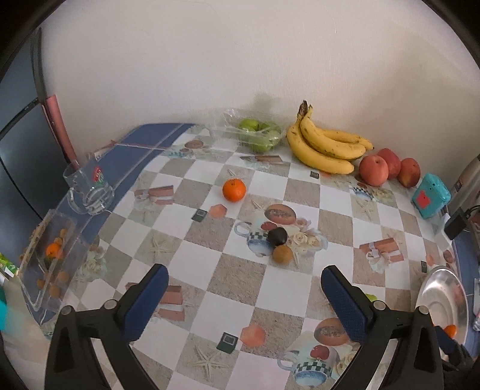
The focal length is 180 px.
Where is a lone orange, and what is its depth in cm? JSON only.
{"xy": [234, 190], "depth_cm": 29.8}
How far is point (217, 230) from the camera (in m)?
0.284
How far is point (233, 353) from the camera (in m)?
0.171
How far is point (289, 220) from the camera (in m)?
0.293
